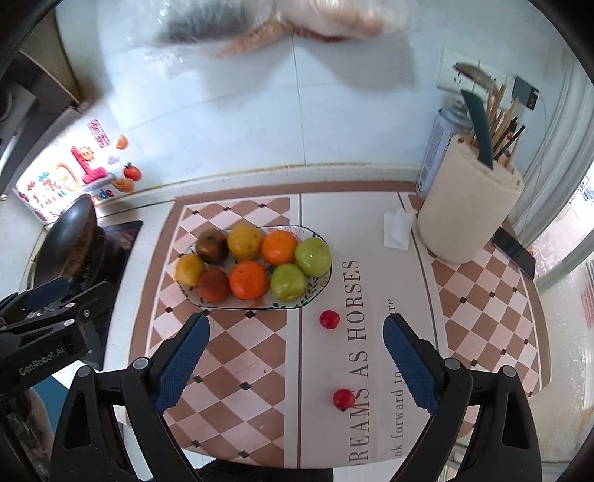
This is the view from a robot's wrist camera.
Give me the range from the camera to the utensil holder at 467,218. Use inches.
11.4 inches

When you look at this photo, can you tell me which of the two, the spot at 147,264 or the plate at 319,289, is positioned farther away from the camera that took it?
The spot at 147,264

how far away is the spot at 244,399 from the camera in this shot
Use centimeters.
29.5 centimeters

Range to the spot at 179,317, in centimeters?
37.4 centimeters

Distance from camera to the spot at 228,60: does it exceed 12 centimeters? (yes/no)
Yes

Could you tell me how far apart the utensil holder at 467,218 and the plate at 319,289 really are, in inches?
10.6 inches

